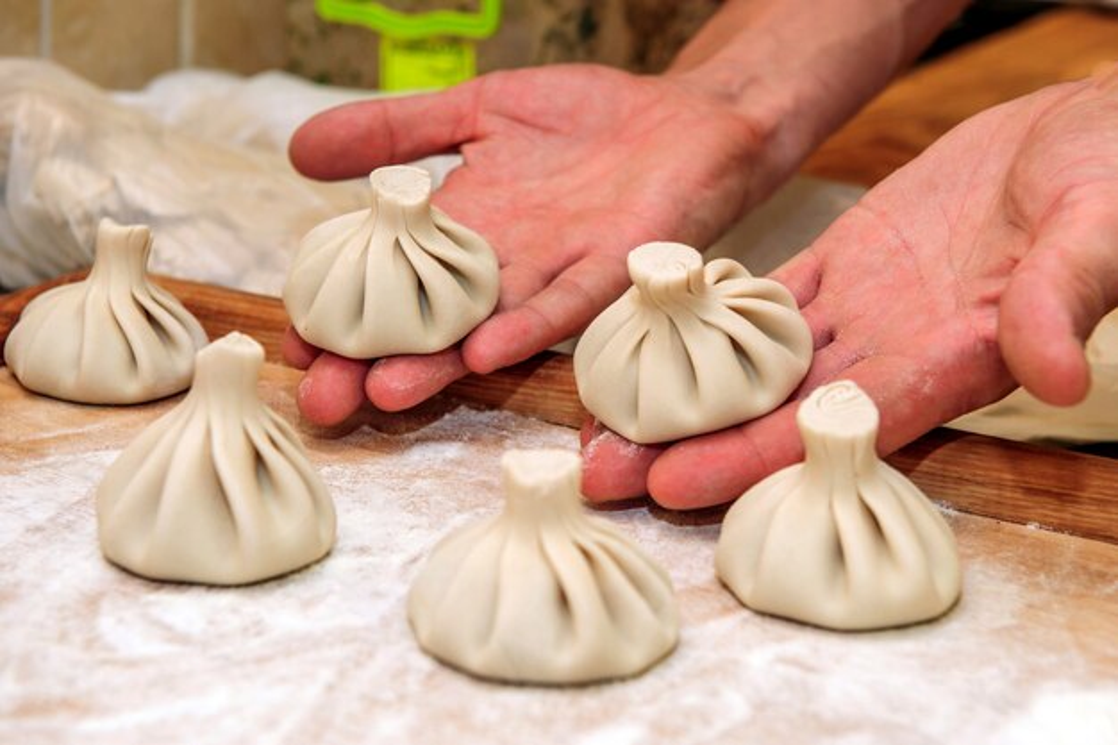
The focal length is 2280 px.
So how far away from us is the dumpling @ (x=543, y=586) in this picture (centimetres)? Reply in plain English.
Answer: The estimated depth of the dumpling @ (x=543, y=586) from the camera is 58.8 centimetres.
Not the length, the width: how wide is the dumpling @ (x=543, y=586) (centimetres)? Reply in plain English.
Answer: Measured across, the dumpling @ (x=543, y=586) comes to 6.6 centimetres.
